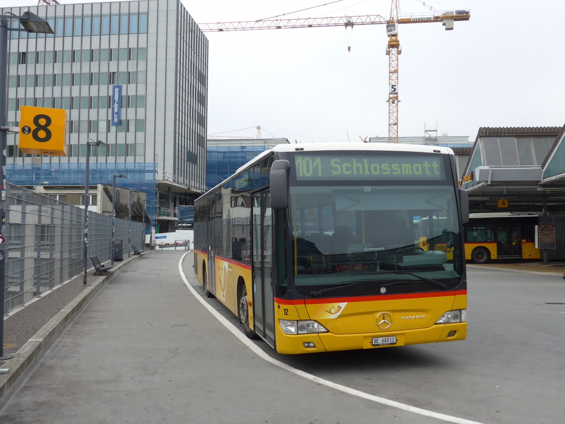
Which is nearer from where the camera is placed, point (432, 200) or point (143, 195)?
point (432, 200)

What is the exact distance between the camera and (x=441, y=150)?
7.68 meters

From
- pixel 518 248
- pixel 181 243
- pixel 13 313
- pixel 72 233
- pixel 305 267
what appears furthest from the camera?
pixel 181 243

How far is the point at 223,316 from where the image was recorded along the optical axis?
39.7ft

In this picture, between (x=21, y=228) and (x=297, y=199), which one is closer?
(x=297, y=199)

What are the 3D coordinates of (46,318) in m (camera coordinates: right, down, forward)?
(-4.22, 1.91, 10.23)

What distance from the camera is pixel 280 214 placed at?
7.07 m

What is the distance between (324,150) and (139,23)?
7132cm

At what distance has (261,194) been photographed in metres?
8.05

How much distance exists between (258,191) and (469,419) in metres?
4.27

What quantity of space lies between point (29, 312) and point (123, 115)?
65.5 metres

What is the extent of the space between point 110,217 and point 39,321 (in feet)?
77.1

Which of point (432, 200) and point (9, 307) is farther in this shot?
point (9, 307)

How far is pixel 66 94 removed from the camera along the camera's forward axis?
241ft

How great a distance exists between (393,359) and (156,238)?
57.2 metres

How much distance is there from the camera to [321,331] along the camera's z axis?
689 cm

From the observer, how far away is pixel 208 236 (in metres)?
14.2

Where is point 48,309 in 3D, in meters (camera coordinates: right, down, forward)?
(-4.71, 1.96, 11.49)

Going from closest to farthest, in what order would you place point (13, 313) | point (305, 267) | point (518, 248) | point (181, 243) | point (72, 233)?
point (305, 267) < point (13, 313) < point (72, 233) < point (518, 248) < point (181, 243)

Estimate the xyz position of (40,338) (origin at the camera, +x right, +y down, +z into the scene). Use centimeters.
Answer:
(-350, 183, 825)

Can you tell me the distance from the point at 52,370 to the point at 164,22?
7029cm

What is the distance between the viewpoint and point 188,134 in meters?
78.8

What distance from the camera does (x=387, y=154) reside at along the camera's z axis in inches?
296
